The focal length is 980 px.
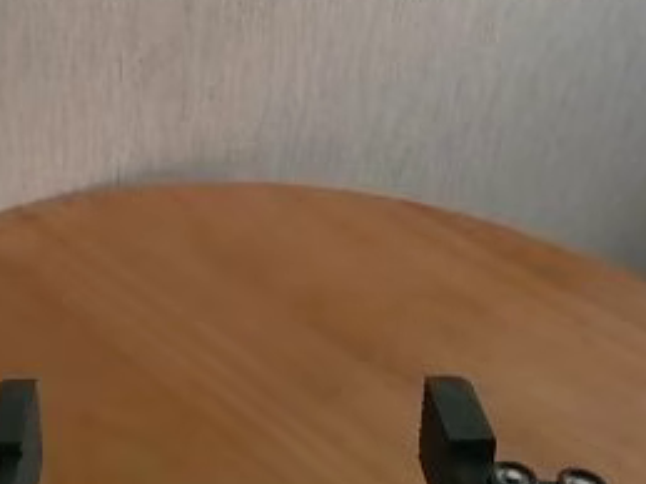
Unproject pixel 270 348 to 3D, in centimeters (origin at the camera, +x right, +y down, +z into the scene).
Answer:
(-2.6, 5.0, 47.5)

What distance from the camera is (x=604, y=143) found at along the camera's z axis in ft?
2.905

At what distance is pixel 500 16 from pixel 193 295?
1.093 feet

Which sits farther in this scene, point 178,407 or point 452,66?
point 452,66

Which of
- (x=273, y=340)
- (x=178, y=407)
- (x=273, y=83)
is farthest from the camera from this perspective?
(x=273, y=83)

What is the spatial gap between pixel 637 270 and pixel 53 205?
715 millimetres

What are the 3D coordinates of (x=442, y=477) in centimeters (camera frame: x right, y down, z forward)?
(1.9, 3.7, 16.7)

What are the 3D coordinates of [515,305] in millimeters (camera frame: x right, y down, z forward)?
(94, 31, 519)

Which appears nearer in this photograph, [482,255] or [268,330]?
[268,330]

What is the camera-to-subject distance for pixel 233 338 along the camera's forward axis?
476mm

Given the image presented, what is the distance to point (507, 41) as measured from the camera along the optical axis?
2.357 ft

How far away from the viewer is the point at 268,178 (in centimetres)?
64.6

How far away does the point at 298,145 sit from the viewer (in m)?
0.646

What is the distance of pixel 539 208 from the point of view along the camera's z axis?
88.2cm

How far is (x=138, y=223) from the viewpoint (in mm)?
533

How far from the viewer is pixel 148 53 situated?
20.81 inches

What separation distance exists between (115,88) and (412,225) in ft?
0.595

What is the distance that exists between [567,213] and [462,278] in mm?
414

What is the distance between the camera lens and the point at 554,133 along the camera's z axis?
82.9 cm

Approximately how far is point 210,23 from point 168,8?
0.032 meters

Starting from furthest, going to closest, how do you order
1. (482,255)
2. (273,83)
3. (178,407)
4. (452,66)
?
(452,66)
(273,83)
(482,255)
(178,407)

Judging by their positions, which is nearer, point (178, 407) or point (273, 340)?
point (178, 407)

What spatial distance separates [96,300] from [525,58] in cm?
40.3
